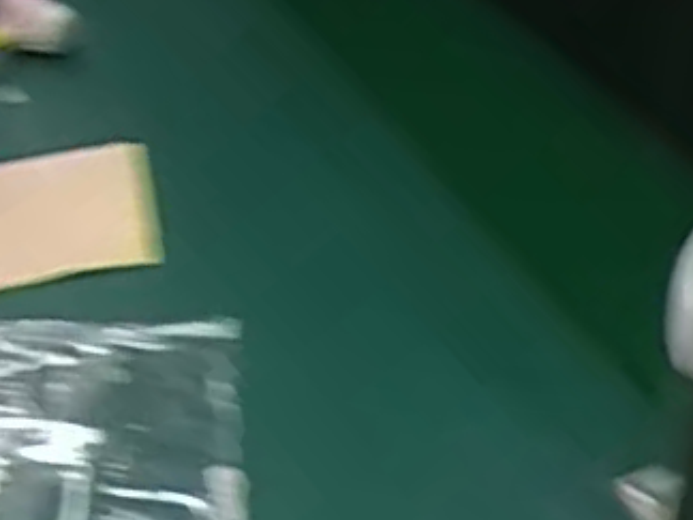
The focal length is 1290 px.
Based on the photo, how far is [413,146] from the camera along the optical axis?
143.4cm

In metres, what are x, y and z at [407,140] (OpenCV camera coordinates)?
(0.066, -0.130, 1.421)

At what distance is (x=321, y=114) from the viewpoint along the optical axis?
51.72 inches

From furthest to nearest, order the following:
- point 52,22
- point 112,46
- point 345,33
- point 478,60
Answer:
point 478,60 → point 345,33 → point 112,46 → point 52,22

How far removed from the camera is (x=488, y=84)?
1.460 m

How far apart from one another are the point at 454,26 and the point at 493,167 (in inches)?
7.64

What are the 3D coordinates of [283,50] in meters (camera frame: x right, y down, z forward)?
(-0.059, -0.195, 1.214)

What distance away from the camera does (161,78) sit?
44.09 inches

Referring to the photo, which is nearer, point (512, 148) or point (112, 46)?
point (112, 46)

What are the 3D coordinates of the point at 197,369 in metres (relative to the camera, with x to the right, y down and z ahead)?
(-0.070, 0.051, 0.602)

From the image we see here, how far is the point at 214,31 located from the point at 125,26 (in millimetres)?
110

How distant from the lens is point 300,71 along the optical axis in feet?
4.113

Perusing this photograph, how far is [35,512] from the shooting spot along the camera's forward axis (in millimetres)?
532

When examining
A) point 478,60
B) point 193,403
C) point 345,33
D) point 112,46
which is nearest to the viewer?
point 193,403

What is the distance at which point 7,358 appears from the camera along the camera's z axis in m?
0.603

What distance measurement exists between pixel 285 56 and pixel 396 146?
0.228 m

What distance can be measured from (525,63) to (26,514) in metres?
1.048

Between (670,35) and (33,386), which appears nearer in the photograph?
(33,386)

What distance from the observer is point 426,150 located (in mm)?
1443

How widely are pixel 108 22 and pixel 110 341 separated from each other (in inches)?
18.64

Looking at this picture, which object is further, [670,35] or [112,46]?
[670,35]

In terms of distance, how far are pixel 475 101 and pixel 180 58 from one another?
44.1cm

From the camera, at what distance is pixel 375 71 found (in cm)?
132.2
